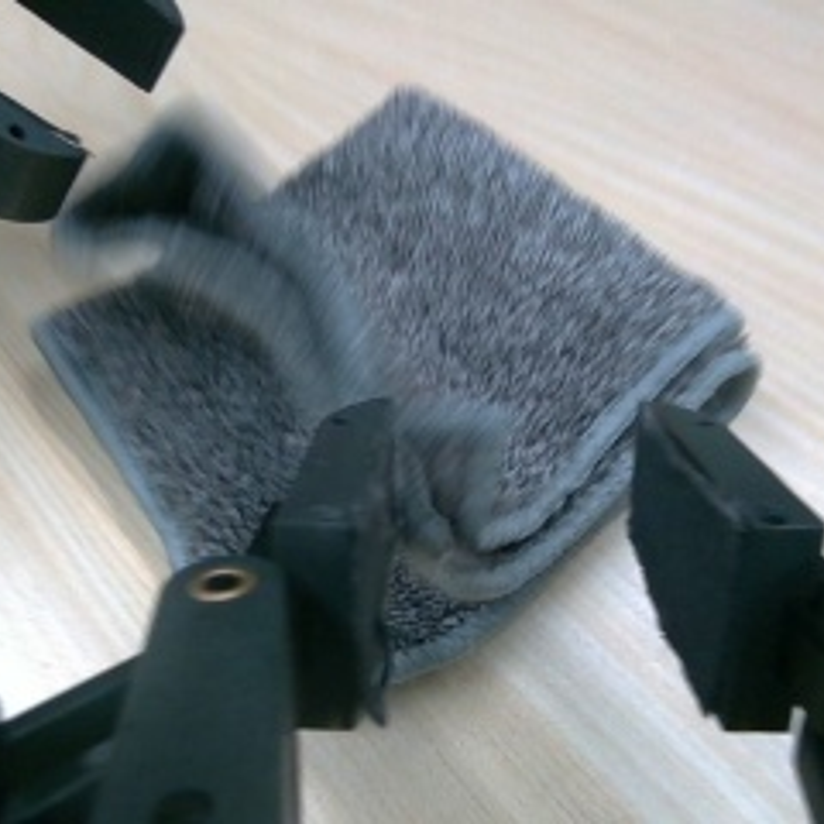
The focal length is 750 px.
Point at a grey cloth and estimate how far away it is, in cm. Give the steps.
Position in the image: (424, 283)
Edges: (160, 531), (551, 175)
Size in pixels = sqrt((551 - 160)**2 + (531 - 175)**2) = 529 px
Physical size ~ 13.3 cm
Depth = focal length * physical size / size in pixels = 750 * 13.3 / 529 = 18.9 cm
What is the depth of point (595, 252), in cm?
18.5
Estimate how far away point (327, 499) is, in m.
0.080
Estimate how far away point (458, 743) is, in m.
0.154
